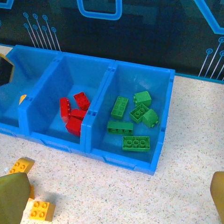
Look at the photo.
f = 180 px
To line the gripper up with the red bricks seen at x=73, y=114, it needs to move 0.12 meters left.
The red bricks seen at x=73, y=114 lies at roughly 0.47 meters from the camera.
